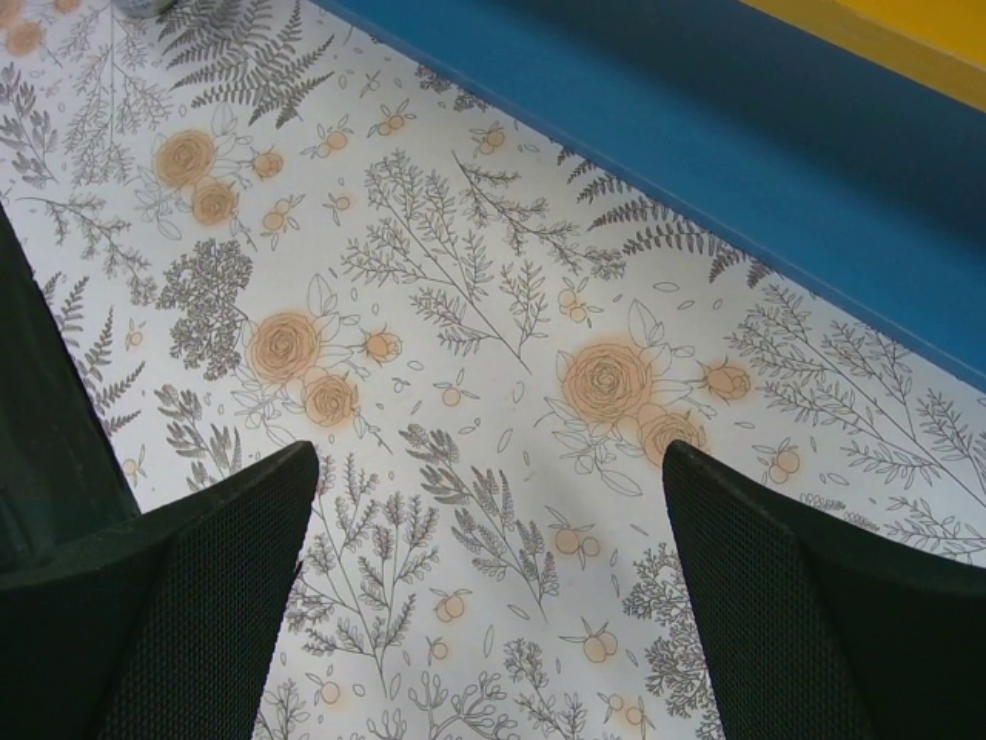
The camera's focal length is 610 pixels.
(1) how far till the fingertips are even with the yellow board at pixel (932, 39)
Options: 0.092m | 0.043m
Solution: 0.092m
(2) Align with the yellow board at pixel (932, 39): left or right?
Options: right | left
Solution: right
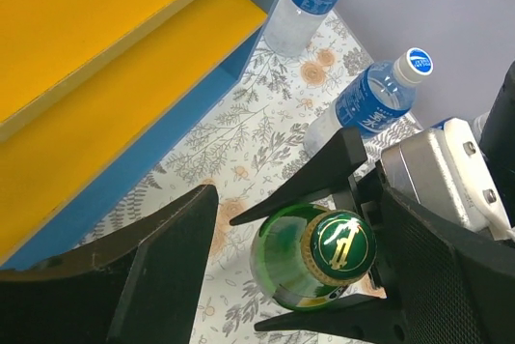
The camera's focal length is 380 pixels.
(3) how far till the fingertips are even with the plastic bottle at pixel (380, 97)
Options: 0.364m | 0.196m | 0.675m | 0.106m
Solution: 0.196m
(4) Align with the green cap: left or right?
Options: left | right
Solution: right
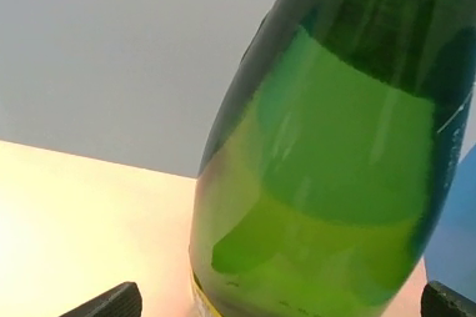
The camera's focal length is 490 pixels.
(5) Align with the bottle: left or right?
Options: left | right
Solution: right
